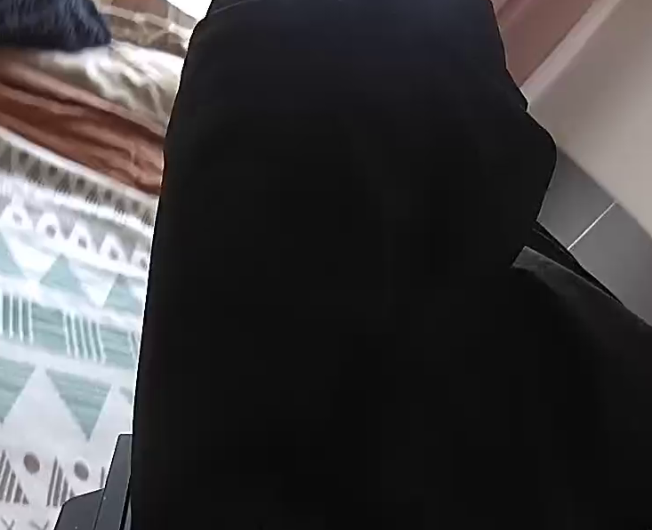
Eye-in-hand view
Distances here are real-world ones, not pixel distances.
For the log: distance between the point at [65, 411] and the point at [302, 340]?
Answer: The distance from the point at [65, 411] to the point at [302, 340] is 37 centimetres.
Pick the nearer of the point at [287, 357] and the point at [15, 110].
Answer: Comparing the point at [287, 357] with the point at [15, 110], the nearer to the camera is the point at [287, 357].
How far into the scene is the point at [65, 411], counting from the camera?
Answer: From where the picture was taken, the point at [65, 411] is about 40 centimetres away.
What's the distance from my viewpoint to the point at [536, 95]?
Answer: From the viewpoint of this photo, the point at [536, 95] is 197 centimetres away.
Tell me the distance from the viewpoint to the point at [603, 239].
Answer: The range from the camera to the point at [603, 239] is 164 centimetres.
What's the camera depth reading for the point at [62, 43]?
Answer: The camera sees the point at [62, 43] at a depth of 79 centimetres.
